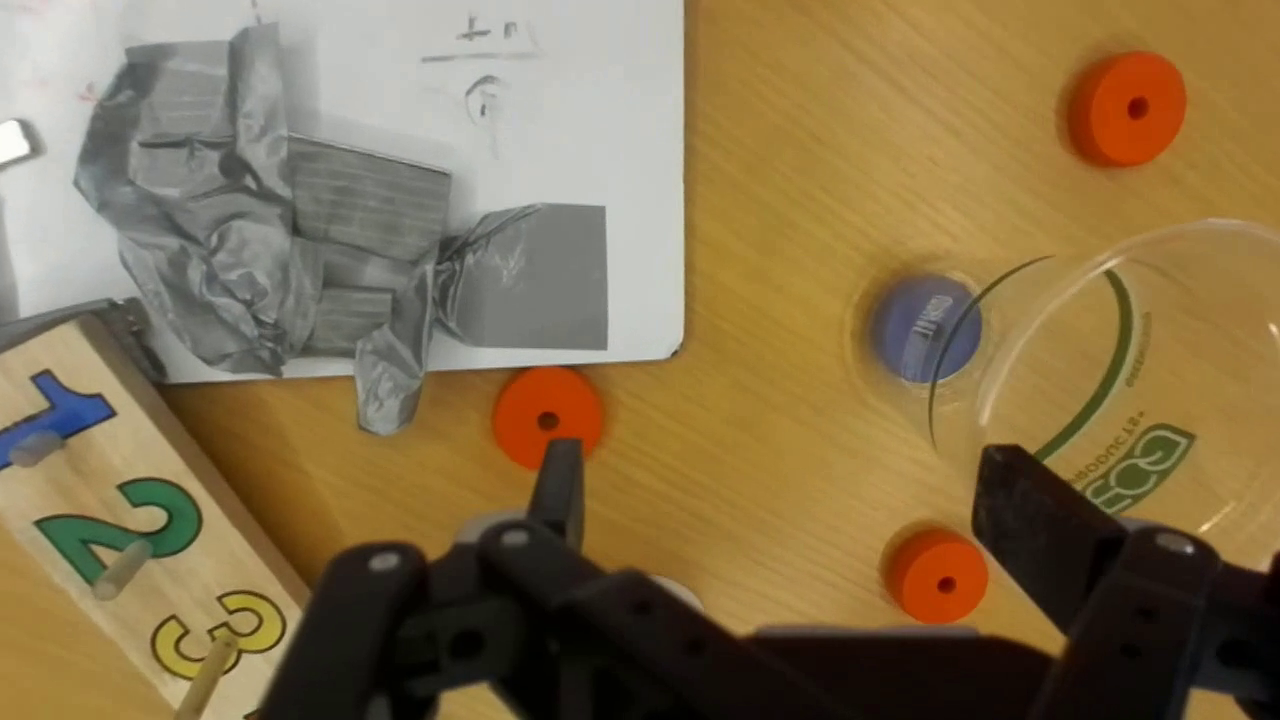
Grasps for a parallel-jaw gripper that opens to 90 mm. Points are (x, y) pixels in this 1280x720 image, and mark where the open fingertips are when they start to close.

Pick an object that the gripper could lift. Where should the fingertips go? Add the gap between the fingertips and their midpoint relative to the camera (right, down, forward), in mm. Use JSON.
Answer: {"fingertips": [[1113, 198], [1122, 20]], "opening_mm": 58, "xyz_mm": [162, -87, 251]}

